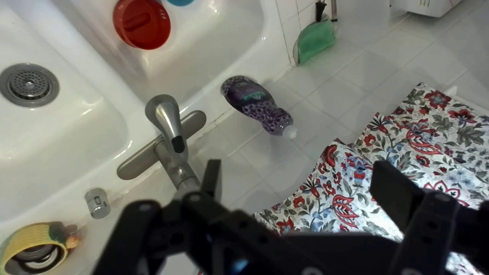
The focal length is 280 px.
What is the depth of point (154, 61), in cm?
77.4
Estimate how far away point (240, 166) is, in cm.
67.7
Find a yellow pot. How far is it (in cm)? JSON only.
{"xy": [34, 234], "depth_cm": 61.9}
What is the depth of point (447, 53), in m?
0.669
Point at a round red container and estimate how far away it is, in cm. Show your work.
Pixel: (143, 38)
Opposite edges: (113, 25), (170, 25)
Size in the image = 170 - 113 = 57 px
Real size ≈ 13.2 cm
Depth = focal length × real size / size in the image = 280 × 13.2 / 57 = 64.8 cm
